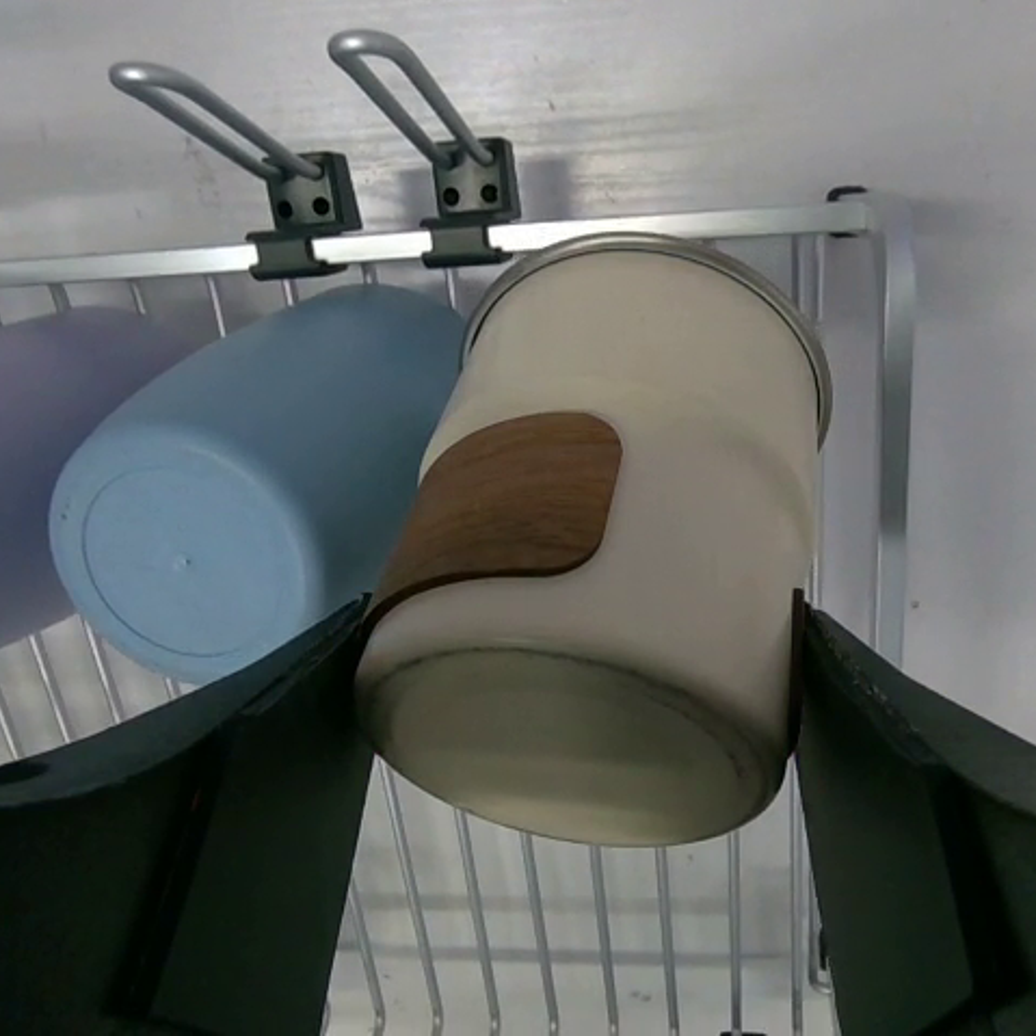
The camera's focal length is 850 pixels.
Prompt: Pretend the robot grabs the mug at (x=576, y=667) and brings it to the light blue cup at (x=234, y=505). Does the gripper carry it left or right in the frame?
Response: left

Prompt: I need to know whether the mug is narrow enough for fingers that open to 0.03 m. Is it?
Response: no

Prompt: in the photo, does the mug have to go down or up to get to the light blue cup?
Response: up

